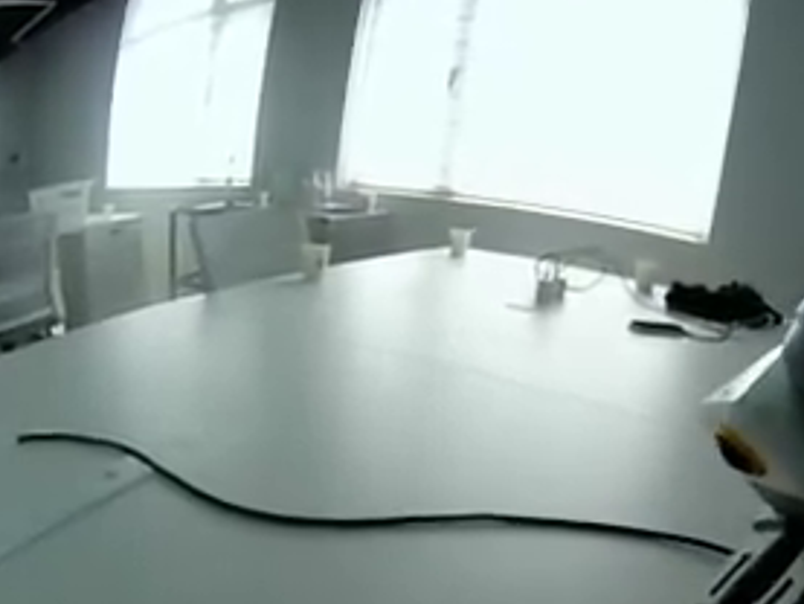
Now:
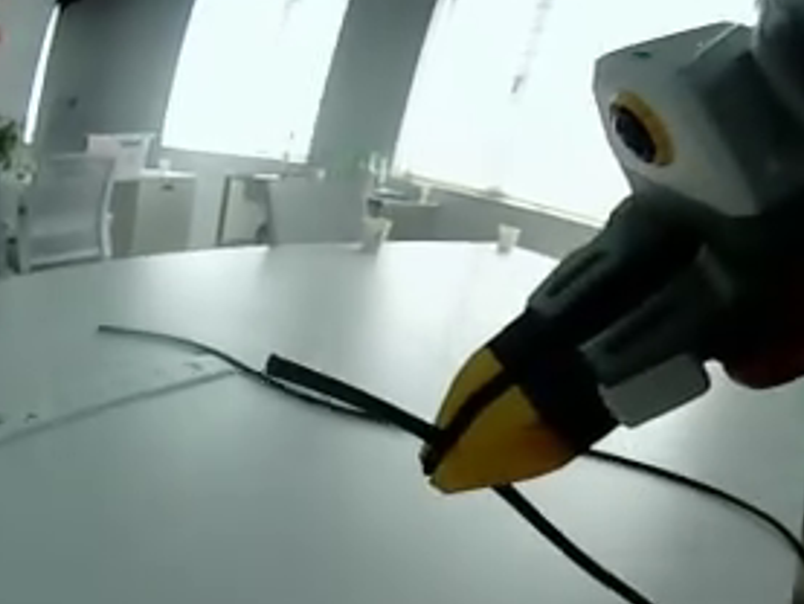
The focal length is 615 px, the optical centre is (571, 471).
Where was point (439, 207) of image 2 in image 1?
[388, 215]
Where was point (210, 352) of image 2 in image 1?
[129, 454]
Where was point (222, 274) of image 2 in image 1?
[160, 338]
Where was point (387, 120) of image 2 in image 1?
[326, 131]
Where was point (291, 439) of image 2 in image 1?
[210, 561]
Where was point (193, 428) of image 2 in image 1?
[108, 561]
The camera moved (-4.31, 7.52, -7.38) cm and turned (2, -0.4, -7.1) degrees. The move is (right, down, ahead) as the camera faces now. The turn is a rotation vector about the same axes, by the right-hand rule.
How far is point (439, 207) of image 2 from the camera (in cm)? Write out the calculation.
In image 1: (388, 215)
Lens distortion: too large to triangulate
Depth by eye: about 278.0 cm
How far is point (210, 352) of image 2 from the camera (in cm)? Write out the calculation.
In image 1: (129, 454)
Lens distortion: too large to triangulate
Depth by eye: about 59.6 cm
